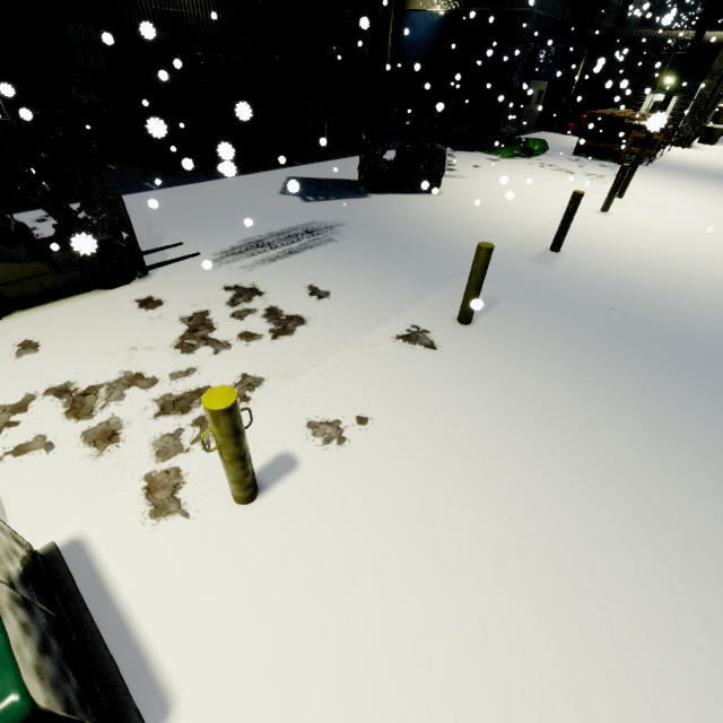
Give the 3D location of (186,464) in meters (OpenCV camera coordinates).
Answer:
(-1.56, 0.92, 3.22)

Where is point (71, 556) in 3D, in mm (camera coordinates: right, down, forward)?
(-2087, 1403, 2604)

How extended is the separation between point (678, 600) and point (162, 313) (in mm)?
6299

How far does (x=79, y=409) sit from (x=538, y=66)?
86.5 ft

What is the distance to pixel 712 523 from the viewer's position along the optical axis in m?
3.10

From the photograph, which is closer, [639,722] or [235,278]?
[639,722]

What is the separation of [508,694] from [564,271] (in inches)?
263

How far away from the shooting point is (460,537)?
2.87 m

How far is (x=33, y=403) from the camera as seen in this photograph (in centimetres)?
383

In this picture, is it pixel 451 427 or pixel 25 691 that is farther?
pixel 451 427

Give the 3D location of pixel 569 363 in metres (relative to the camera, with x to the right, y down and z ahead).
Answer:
(2.70, 0.02, 4.69)

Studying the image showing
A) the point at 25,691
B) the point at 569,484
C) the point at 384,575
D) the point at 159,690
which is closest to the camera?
the point at 25,691

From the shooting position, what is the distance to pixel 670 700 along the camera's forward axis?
220cm

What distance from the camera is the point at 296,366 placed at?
4535 millimetres

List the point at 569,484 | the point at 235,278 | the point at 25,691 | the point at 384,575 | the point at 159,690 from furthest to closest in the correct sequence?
the point at 235,278 > the point at 569,484 > the point at 384,575 > the point at 159,690 > the point at 25,691

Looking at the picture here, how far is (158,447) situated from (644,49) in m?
30.4

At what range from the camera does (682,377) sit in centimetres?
461

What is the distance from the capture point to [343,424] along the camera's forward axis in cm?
369

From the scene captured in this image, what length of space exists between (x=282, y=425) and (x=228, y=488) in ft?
2.59

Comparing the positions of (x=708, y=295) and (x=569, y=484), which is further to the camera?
(x=708, y=295)

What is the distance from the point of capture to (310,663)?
2223 millimetres

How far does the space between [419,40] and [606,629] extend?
26625 mm

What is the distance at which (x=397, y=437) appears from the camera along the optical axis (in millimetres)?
3600
